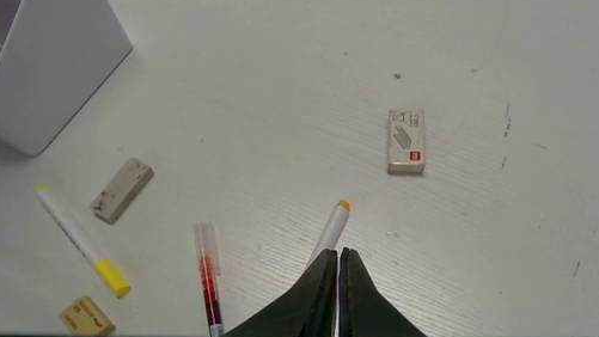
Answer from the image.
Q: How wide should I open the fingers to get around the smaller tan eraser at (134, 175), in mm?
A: roughly 24 millimeters
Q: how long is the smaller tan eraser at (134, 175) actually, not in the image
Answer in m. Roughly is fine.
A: 0.05 meters, roughly.
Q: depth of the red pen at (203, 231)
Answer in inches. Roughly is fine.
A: Its depth is about 15 inches.
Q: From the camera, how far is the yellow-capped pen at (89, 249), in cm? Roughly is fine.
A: Maybe 36 centimeters.
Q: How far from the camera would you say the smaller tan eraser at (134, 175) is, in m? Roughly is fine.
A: The camera is 0.38 meters from the smaller tan eraser at (134, 175).
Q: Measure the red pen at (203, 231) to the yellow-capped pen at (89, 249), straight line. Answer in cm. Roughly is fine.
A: 9 centimeters
